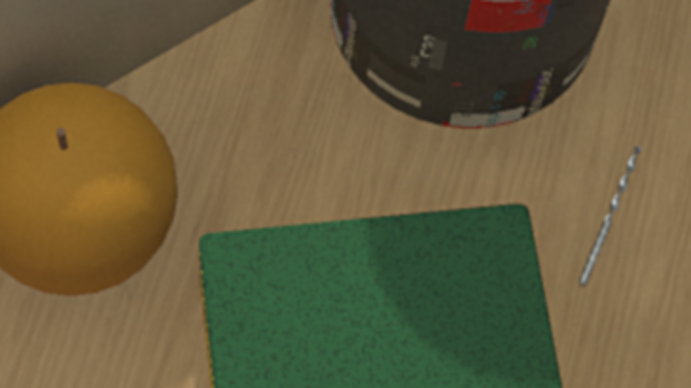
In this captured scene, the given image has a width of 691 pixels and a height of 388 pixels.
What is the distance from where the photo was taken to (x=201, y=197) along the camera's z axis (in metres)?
0.60

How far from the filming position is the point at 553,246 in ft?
1.98

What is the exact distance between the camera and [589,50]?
61.0 centimetres

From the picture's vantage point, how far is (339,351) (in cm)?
54.4

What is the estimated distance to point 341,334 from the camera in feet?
1.79

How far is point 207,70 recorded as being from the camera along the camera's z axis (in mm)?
624
